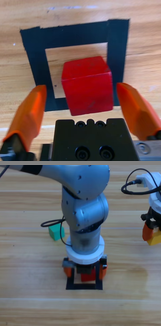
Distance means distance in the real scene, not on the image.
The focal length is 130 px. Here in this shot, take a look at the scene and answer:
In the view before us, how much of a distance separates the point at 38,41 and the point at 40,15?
24mm

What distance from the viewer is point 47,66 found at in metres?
0.141

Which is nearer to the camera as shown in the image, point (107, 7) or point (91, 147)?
point (91, 147)

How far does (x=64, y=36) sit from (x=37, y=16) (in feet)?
0.096

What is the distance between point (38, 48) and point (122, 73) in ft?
0.311

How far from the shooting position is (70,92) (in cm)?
10.7

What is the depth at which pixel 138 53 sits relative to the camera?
0.139 meters

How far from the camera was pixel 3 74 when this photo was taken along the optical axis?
5.65 inches

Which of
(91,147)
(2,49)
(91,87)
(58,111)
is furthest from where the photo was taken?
(58,111)

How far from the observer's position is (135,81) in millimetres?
155

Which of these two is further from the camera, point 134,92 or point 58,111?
point 58,111

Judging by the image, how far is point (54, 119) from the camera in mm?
180

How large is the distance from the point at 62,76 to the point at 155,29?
99 mm

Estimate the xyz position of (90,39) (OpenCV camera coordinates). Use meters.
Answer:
(0.010, -0.040, 0.130)

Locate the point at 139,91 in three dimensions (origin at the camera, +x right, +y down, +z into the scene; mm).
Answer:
(71, 13, 162)

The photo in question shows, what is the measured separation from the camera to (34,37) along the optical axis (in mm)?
126

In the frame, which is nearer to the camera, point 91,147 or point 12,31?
point 91,147

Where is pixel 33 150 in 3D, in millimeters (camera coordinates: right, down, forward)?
(-78, 117, 213)

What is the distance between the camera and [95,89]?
107 mm

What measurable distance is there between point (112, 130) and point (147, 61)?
10.0 cm

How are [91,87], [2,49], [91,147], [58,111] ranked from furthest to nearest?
[58,111]
[2,49]
[91,87]
[91,147]

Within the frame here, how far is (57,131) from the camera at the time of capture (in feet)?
0.244
